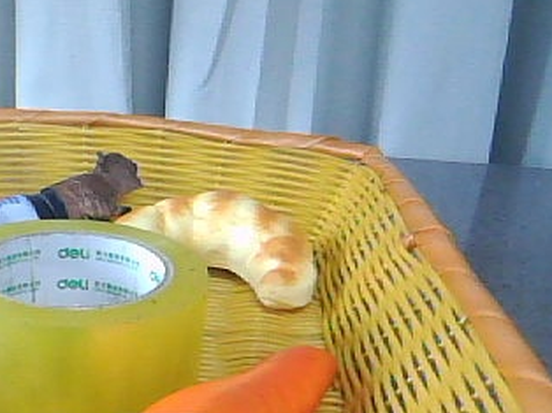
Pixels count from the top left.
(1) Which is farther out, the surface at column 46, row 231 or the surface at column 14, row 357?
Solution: surface at column 46, row 231
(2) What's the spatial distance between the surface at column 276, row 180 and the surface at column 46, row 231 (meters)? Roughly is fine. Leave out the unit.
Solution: 0.19
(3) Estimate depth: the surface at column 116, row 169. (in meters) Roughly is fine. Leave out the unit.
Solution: 0.50
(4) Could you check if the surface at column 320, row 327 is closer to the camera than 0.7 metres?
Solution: Yep
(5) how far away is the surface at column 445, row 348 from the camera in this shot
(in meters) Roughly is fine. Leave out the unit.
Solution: 0.30
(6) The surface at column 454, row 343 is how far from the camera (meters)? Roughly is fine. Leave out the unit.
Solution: 0.30
